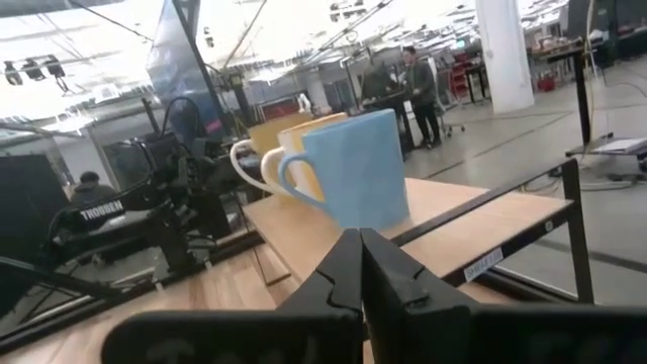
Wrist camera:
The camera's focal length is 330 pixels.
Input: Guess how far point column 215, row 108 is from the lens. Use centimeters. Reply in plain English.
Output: Along the camera's viewing axis, point column 215, row 108 is 97.9 centimeters out.
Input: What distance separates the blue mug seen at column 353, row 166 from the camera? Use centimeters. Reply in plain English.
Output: The range from the camera to the blue mug seen at column 353, row 166 is 22.3 centimeters.
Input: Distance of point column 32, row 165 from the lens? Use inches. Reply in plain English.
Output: The estimated depth of point column 32, row 165 from the camera is 140.8 inches.
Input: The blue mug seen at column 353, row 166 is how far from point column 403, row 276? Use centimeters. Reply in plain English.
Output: The real-world distance between point column 403, row 276 and the blue mug seen at column 353, row 166 is approximately 15.6 centimeters.
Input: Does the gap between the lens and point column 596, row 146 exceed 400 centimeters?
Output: Nope.
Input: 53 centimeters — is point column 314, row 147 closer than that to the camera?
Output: Yep.
